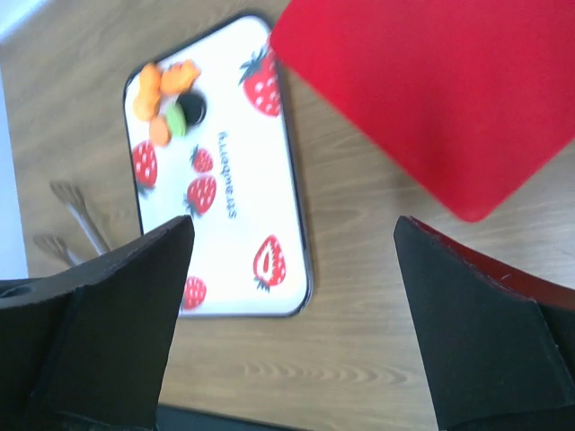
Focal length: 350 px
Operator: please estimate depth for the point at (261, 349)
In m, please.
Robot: 0.431 m.
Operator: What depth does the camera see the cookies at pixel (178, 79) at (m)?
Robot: 0.471 m.
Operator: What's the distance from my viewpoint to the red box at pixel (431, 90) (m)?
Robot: 0.286 m.
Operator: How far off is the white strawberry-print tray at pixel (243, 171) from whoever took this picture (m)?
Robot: 0.438 m.
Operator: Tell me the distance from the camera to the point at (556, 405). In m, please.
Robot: 0.063 m.
